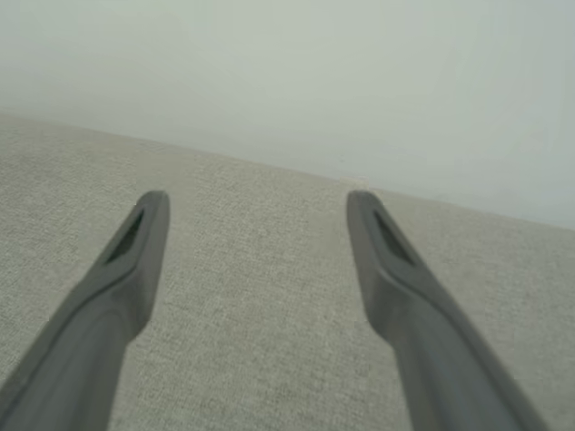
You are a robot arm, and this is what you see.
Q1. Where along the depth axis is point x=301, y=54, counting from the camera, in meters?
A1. 0.528 meters

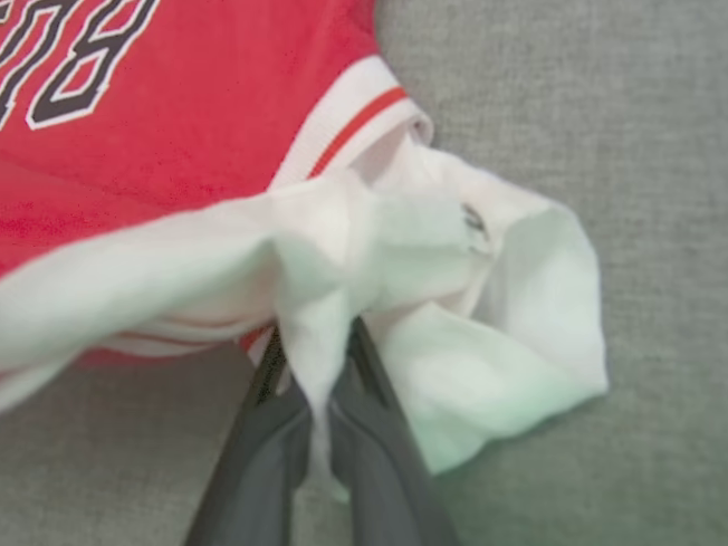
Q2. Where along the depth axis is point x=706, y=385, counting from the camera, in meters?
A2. 0.103 meters

